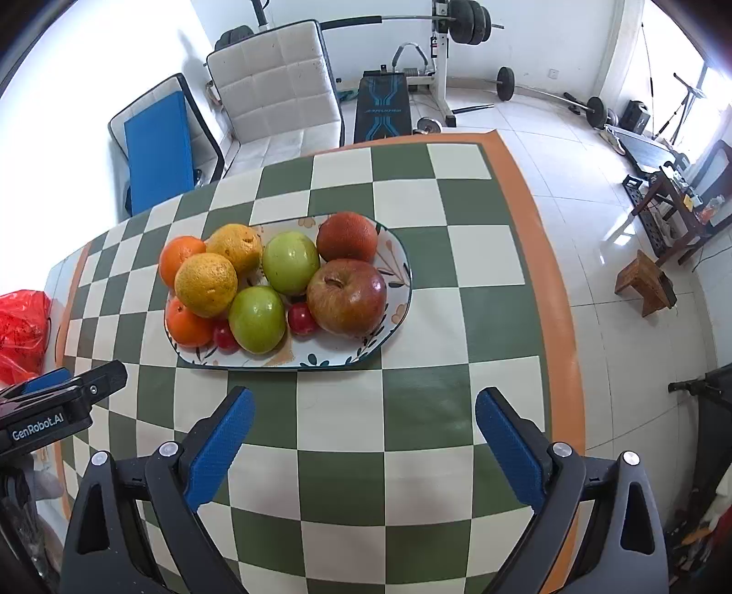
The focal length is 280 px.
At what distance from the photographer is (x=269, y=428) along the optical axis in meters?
0.24

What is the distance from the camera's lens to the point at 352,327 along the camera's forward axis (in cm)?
20.5

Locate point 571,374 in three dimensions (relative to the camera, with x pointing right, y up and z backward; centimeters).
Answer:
(20.2, -6.2, -21.4)

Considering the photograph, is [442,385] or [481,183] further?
[481,183]

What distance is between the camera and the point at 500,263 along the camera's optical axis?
0.864 feet

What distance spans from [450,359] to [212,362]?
222 mm

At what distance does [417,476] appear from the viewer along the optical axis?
0.21m

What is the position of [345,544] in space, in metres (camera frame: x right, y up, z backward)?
(-0.017, -0.215, -0.191)

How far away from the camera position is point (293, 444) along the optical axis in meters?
0.23

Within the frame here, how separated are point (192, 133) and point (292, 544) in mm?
1148

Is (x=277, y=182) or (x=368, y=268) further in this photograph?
(x=277, y=182)

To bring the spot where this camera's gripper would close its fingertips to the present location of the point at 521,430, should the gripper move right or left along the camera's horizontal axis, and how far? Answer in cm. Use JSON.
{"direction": "right", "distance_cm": 5.3}

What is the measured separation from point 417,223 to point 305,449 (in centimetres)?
25.3

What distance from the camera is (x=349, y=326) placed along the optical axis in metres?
0.20

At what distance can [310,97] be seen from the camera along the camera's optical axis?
0.72 m

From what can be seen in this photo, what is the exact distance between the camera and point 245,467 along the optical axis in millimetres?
226

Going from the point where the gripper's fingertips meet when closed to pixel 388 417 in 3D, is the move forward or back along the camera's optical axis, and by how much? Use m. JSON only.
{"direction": "forward", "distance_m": 0.100}

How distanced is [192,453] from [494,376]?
0.771 feet

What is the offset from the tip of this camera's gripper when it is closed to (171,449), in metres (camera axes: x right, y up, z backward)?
(-0.061, -0.007, 0.064)

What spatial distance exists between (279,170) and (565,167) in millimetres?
1651

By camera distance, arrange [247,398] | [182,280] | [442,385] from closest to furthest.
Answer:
[247,398]
[182,280]
[442,385]

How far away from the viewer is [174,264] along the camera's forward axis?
240mm

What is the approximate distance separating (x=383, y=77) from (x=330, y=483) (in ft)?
6.15

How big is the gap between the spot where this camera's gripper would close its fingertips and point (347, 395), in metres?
0.12

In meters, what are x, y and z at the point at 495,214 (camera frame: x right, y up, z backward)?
(0.150, 0.108, -0.283)

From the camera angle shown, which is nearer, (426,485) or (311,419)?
(426,485)

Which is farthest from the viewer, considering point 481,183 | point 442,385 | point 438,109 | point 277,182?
point 438,109
